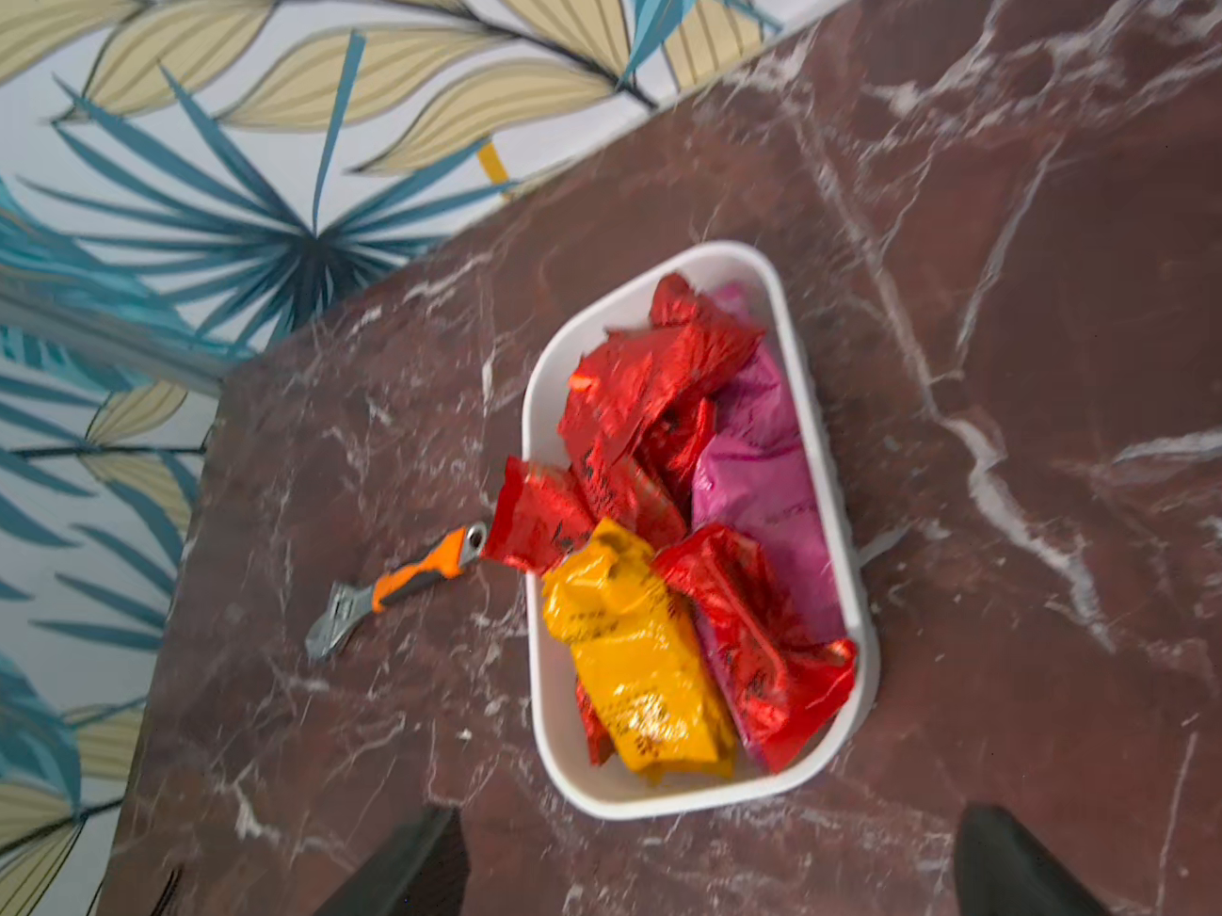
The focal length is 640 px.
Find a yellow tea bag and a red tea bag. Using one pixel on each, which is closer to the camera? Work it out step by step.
Yellow tea bag: at (617, 615), depth ≈ 26.4 cm
Red tea bag: at (786, 678), depth ≈ 22.3 cm
Depths: 22.3 < 26.4
Closer: red tea bag
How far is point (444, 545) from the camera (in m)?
0.450
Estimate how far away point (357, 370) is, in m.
0.610
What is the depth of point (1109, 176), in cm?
30.0
